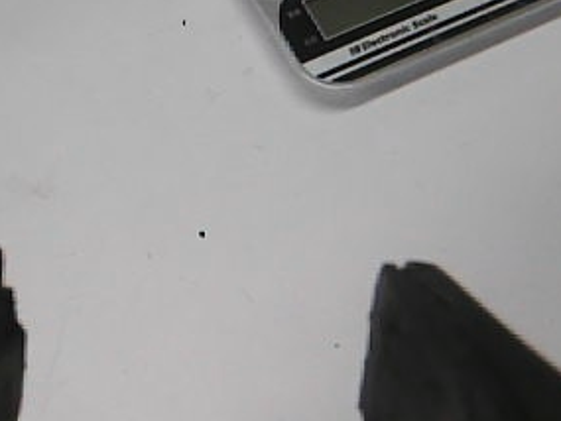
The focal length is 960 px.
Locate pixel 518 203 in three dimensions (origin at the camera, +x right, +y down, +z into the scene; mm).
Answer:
(94, -3, 394)

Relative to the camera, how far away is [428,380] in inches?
4.17

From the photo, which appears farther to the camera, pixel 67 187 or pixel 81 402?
pixel 67 187

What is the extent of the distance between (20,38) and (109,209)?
3.42 inches

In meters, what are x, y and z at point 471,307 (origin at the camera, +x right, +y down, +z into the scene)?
(0.020, 0.010, 0.105)

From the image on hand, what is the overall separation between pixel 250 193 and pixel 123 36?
89 mm

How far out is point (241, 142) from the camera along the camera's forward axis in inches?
15.38

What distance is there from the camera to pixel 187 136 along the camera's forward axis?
0.39 metres

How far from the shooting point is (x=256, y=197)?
0.38 metres

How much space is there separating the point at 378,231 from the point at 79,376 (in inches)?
4.96

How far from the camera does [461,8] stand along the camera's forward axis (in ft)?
1.31

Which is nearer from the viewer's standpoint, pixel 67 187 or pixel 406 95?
pixel 67 187

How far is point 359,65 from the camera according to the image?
387 millimetres

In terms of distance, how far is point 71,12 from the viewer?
404 mm

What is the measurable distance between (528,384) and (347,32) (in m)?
0.31

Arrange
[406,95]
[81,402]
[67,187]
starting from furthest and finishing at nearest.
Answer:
[406,95] > [67,187] > [81,402]

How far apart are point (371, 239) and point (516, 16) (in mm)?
114

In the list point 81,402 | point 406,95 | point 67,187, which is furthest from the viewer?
point 406,95

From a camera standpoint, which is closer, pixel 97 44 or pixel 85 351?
pixel 85 351

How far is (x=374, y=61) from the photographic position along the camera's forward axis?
0.39 metres

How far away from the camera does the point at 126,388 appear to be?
35.2 centimetres

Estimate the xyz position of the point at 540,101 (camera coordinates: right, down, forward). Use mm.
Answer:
(109, -46, 412)

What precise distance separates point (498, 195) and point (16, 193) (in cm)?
19.1
